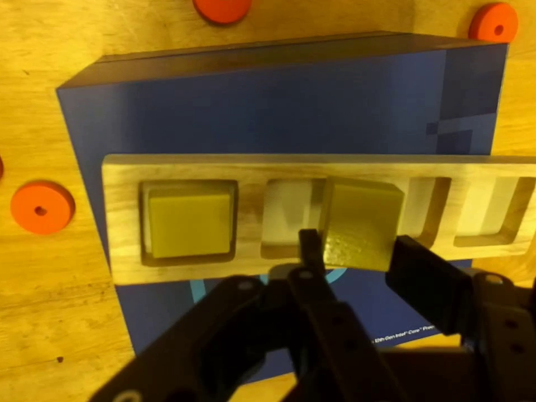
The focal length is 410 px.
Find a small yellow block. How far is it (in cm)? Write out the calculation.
Pixel: (362, 202)
Opposite edges: (354, 267), (364, 181)
Size in pixels = √((364 - 354)² + (267 - 181)²) = 87 px
Physical size ≈ 3.5 cm
Depth = focal length × physical size / size in pixels = 410 × 3.5 / 87 = 16.5 cm
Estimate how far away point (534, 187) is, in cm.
20.9
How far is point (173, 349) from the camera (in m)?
0.093
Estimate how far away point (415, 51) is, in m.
0.178
